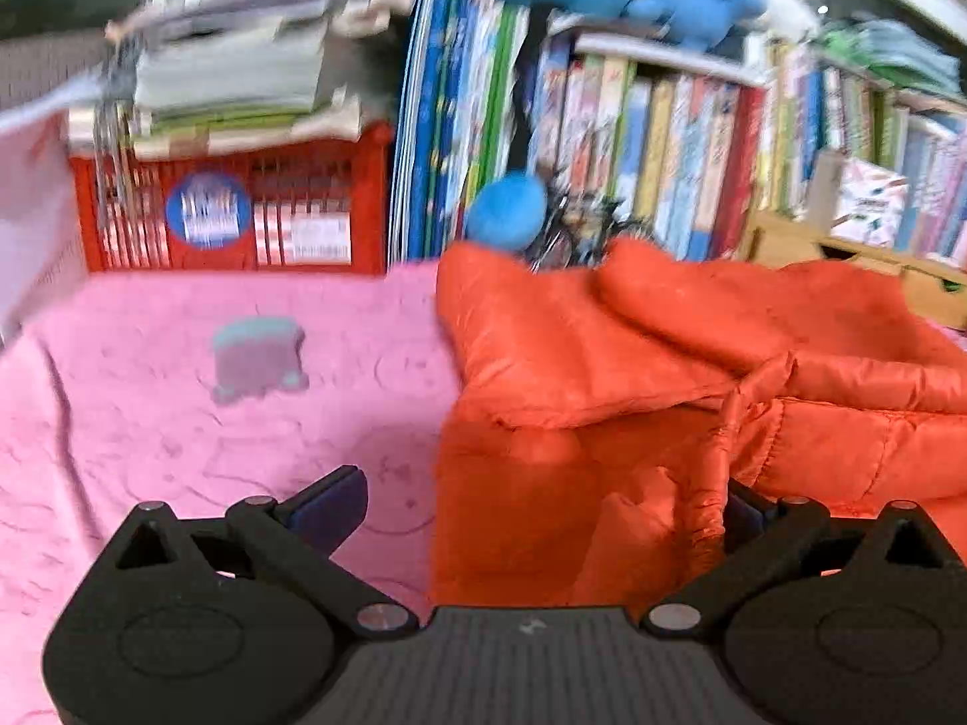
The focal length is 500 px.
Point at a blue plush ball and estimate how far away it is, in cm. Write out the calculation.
Location: (508, 214)
Endpoints: (475, 199), (544, 222)
Span in pixels = sqrt((544 - 475)^2 + (222 - 199)^2) = 73 px
Real span: about 6.2 cm
Depth = focal length * real span / span in pixels = 500 * 6.2 / 73 = 42.5 cm
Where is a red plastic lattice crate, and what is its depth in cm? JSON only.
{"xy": [319, 180], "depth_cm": 38.6}
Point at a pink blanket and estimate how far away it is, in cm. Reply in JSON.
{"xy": [112, 421], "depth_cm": 21.8}
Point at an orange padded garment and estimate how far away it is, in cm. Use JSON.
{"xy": [615, 397], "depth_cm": 23.7}
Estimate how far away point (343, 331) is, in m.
0.34
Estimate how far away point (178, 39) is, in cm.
28.4
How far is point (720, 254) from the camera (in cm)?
49.0
